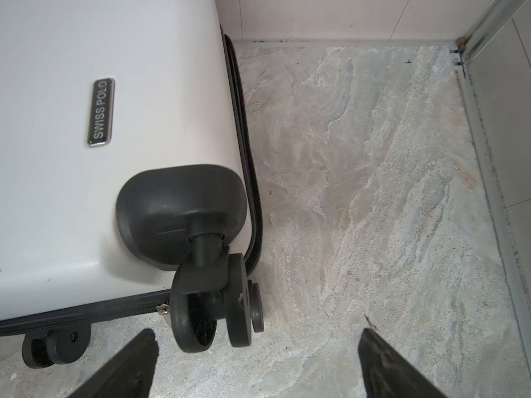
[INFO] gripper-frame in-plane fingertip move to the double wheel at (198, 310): left by 0.033m and down by 0.027m
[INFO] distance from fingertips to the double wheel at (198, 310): 0.059m
